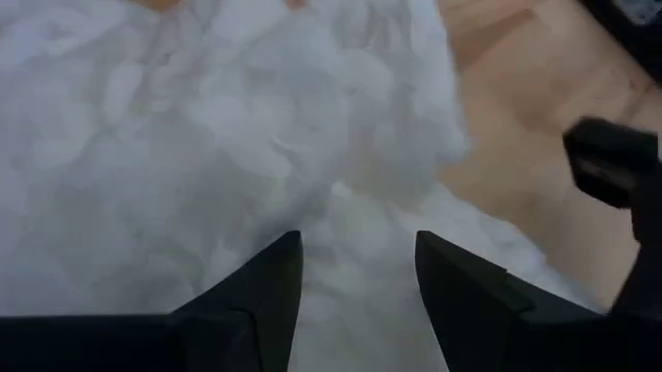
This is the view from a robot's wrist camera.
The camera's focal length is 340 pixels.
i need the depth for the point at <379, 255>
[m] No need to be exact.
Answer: The camera is 0.15 m from the point at <379, 255>.
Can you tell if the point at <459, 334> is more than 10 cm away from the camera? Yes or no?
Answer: no
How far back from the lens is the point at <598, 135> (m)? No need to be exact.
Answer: Roughly 0.17 m.
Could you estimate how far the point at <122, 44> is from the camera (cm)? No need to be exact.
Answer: Around 15 cm.
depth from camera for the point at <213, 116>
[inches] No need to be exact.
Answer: It's roughly 6 in from the lens.
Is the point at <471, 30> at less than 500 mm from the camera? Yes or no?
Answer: yes
